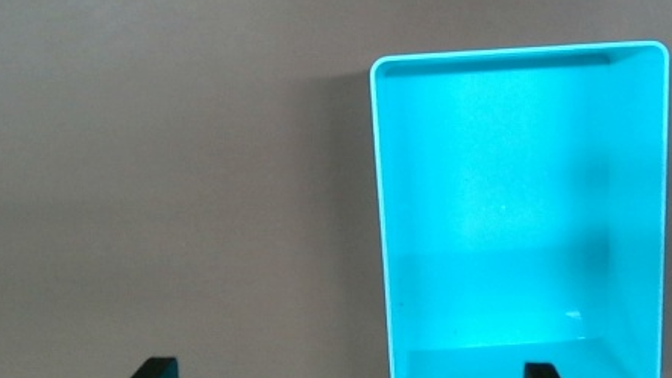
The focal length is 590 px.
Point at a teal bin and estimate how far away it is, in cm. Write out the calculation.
Pixel: (521, 157)
Edge pixels: (383, 237), (663, 221)
Apparent size = √((663 - 383)² + (237 - 221)²) = 280 px
Actual size ≈ 26.2 cm
Depth = focal length · actual size / apparent size = 590 · 26.2 / 280 = 55.2 cm
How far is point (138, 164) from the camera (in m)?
0.58
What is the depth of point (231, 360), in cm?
62.1
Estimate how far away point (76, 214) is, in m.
0.59
